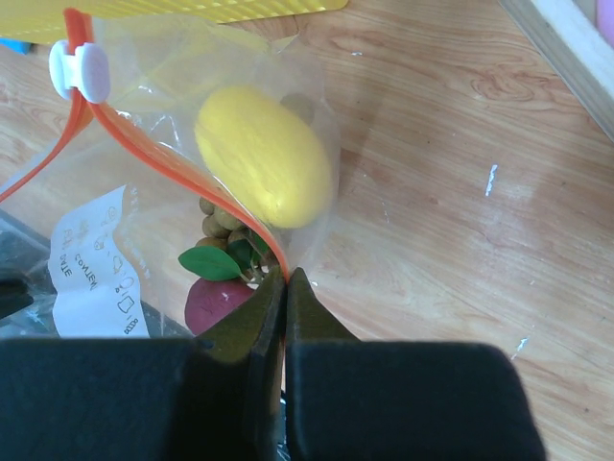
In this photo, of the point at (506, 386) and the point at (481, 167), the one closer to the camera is the point at (506, 386).
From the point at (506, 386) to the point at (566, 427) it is 15.1 in.
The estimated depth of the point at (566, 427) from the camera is 12.4 in.
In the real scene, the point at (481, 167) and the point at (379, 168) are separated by 3.3 in, point to point.
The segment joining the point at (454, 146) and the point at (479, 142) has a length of 0.7 in.
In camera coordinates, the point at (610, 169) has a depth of 10.7 in.
